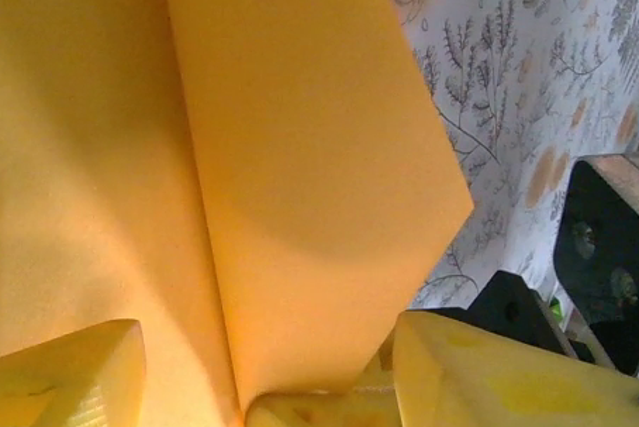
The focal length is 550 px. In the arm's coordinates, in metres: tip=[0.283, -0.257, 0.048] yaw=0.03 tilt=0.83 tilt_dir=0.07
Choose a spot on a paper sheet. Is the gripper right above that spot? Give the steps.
Paper sheet: pixel (318, 295)
Where the gripper would land: (163, 271)
Error right in the image ≈ 0.025 m
Error up in the image ≈ -0.011 m
Image right, in the arm's axes = (cos(yaw), sin(yaw)) = (cos(0.03), sin(0.03)) = (1.000, 0.030)
Image up, in the arm's axes = (-sin(yaw), cos(yaw)) = (-0.030, 1.000)
Move = error right × image right + error up × image up = 0.025 × (1.000, 0.030) + (-0.011) × (-0.030, 1.000) = (0.025, -0.010) m
Goal = tip + move = (0.283, -0.257) + (0.025, -0.010) = (0.308, -0.267) m
Length of the move = √(0.025² + (-0.010)²) = 0.027 m
Lined up (within 0.02 m)? 0.027 ≥ 0.02, so no
